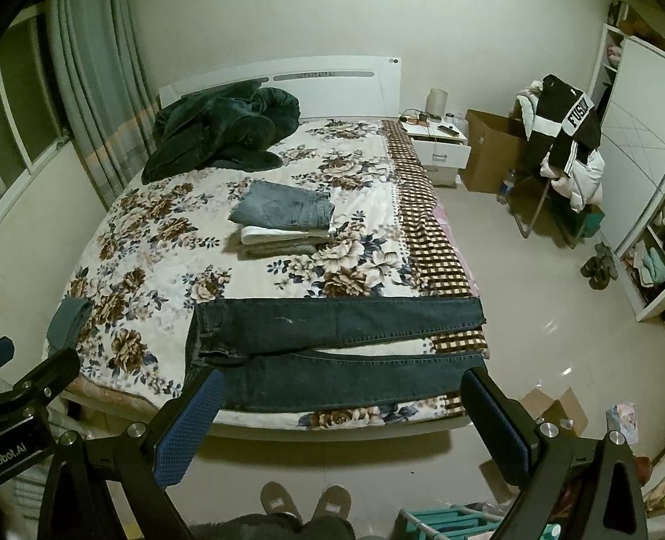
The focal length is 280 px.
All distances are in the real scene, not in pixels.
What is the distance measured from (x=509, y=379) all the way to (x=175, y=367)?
1411mm

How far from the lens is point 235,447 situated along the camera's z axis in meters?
0.93

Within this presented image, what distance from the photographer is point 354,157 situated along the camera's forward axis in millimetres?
1387

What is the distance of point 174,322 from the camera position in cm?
80.4

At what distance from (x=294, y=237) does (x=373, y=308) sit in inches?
13.28

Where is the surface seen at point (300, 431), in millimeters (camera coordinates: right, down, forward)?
(-90, 428, 663)

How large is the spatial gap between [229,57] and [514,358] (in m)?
2.56

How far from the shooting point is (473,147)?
6.009 feet

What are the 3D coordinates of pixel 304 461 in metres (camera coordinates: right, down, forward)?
(-0.117, 0.739, 0.912)

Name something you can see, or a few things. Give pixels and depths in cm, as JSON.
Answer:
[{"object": "nightstand", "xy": [440, 145], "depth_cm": 166.6}, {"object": "clothes-laden chair", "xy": [560, 159], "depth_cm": 120.2}]

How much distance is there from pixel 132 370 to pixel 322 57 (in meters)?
2.01

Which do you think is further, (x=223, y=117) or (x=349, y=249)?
(x=223, y=117)

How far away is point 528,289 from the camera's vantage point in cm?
143.3

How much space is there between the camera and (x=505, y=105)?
1724 millimetres

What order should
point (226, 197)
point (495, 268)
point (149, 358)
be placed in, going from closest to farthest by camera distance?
point (149, 358)
point (226, 197)
point (495, 268)

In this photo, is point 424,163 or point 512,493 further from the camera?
point 424,163

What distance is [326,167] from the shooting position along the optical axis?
1.32 meters

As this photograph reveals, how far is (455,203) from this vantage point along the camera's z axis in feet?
6.33
